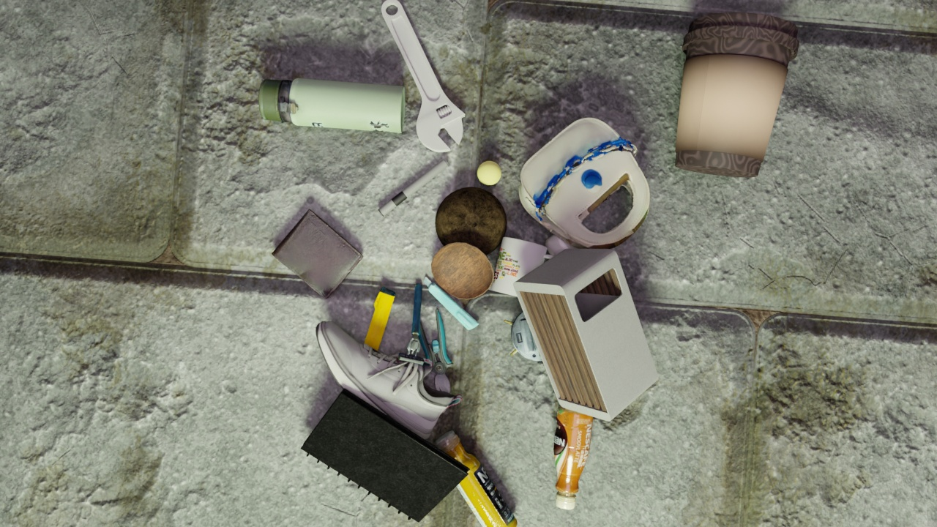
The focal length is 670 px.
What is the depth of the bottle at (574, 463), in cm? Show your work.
Edge pixels: (575, 412), (564, 509)
Physical size across the view ≈ 16.1 cm
Size in pixels = sqrt((575 - 564)^2 + (509 - 412)^2) = 98 px
Distance = focal length * physical size / size in pixels = 670 * 16.1 / 98 = 110.1 cm
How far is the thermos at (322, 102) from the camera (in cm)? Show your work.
Edge pixels: (258, 98), (403, 110)
Physical size across the view ≈ 23.7 cm
Size in pixels = sqrt((403 - 258)^2 + (110 - 98)^2) = 145 px
Distance = focal length * physical size / size in pixels = 670 * 23.7 / 145 = 109.5 cm
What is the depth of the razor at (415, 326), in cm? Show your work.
Edge pixels: (417, 280), (419, 362)
Physical size across the view ≈ 13.3 cm
Size in pixels = sqrt((419 - 417)^2 + (362 - 280)^2) = 82 px
Distance = focal length * physical size / size in pixels = 670 * 13.3 / 82 = 108.7 cm
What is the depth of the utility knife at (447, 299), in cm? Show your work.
Edge pixels: (424, 277), (474, 328)
Physical size across the view ≈ 12.0 cm
Size in pixels = sqrt((474 - 424)^2 + (328 - 277)^2) = 71 px
Distance = focal length * physical size / size in pixels = 670 * 12.0 / 71 = 113.2 cm
